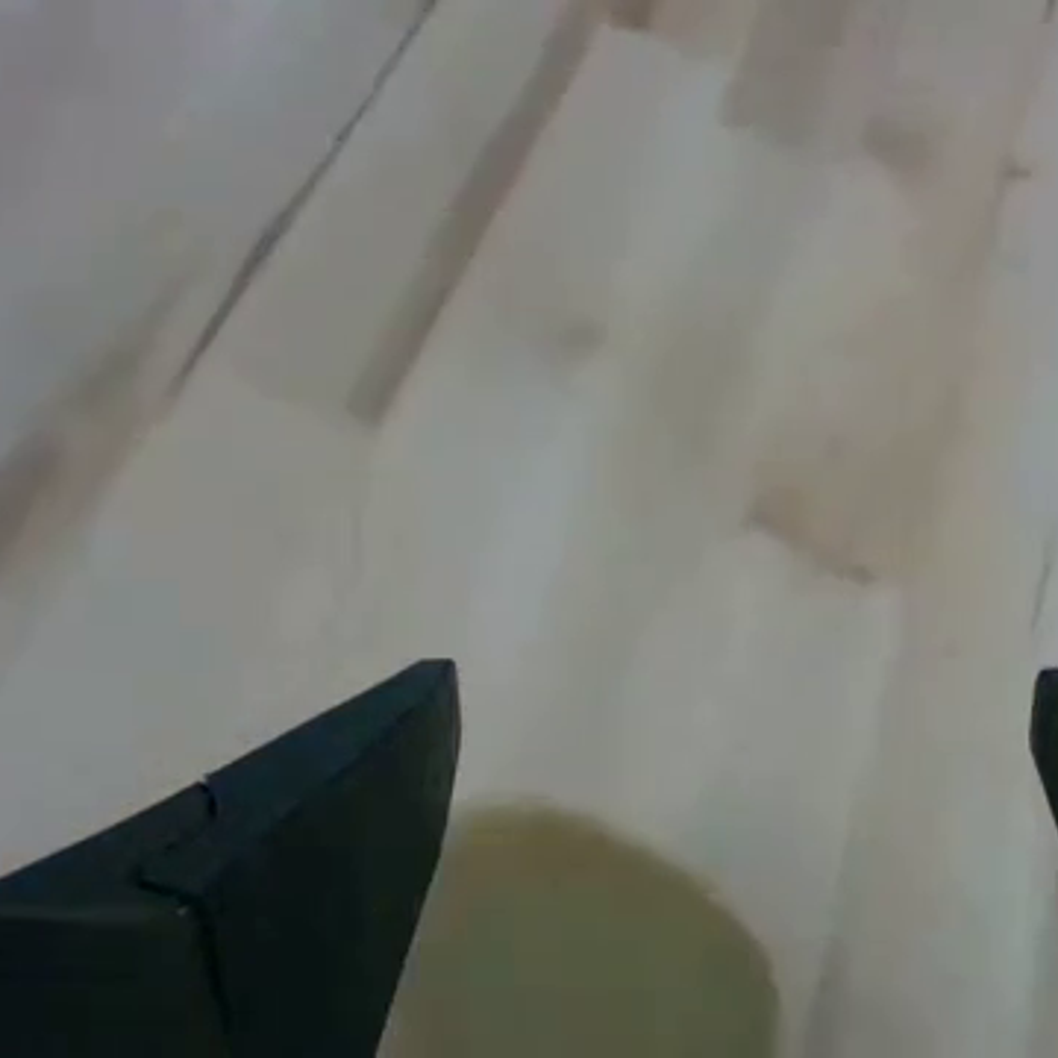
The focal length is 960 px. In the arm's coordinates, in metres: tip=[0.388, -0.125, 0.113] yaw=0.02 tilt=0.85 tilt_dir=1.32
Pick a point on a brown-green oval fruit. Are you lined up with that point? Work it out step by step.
Brown-green oval fruit: pixel (589, 941)
Going straight down, the gripper lands at: (578, 836)
Error right in the image ~ 0.004 m
Error up in the image ~ -0.019 m
Image right, in the arm's axes = (cos(yaw), sin(yaw)) = (cos(0.02), sin(0.02)) = (1.000, 0.020)
Image up, in the arm's axes = (-sin(yaw), cos(yaw)) = (-0.020, 1.000)
Move = error right * image right + error up * image up = 0.004 * (1.000, 0.020) + (-0.019) * (-0.020, 1.000) = (0.004, -0.019) m
New position = tip + move = (0.388, -0.125) + (0.004, -0.019) = (0.392, -0.144) m
Distance to move = sqrt(0.004**2 + (-0.019)**2) = 0.019 m
Lined up (within 0.02 m)? 0.019 < 0.02, so yes
